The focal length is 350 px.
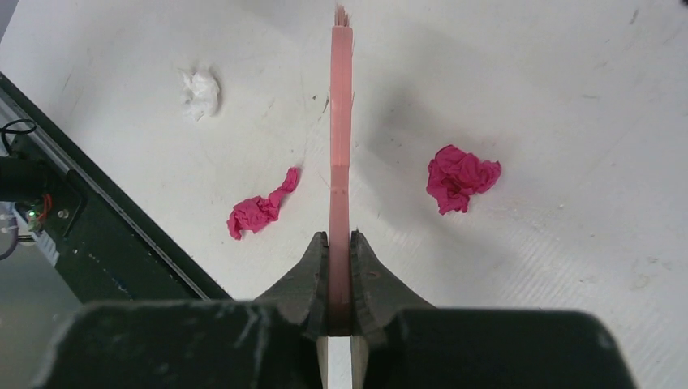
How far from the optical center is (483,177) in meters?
0.274

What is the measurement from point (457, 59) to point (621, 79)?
127mm

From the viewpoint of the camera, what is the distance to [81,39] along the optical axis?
1.697 feet

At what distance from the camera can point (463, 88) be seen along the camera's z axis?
1.028 feet

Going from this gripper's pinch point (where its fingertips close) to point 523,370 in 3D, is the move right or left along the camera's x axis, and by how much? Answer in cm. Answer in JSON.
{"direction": "right", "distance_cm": 1.7}

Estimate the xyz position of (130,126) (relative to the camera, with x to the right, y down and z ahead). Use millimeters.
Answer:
(-287, -95, 466)

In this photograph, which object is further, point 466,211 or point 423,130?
point 423,130

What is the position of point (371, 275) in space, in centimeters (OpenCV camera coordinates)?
(0.7, 2.1, 9.5)

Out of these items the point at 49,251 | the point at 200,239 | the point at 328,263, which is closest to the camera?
the point at 328,263

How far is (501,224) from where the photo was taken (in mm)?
294

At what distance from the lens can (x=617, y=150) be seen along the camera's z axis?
0.268 m

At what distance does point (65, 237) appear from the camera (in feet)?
1.634

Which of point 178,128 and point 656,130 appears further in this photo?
point 178,128

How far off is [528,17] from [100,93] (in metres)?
0.542

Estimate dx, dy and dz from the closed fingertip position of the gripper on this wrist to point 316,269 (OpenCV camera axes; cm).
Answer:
(-0.7, 0.3, -4.9)

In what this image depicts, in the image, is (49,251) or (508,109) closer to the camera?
(508,109)

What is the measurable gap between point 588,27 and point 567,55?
0.086ft

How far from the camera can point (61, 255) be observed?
500 mm

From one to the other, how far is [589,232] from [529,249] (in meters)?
0.045

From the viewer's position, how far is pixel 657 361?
0.822ft

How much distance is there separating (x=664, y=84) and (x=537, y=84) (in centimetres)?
8.5

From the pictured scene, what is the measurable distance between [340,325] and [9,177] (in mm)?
591

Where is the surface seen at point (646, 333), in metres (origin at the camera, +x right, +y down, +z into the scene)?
(0.221, 0.100, 0.254)

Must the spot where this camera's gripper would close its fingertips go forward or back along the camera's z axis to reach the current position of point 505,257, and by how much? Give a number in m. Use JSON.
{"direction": "forward", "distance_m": 0.142}

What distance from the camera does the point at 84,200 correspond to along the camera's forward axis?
1.604 ft

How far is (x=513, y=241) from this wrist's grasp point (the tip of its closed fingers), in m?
0.200

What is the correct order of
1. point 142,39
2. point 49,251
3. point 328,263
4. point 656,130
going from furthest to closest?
point 49,251 > point 142,39 > point 656,130 > point 328,263
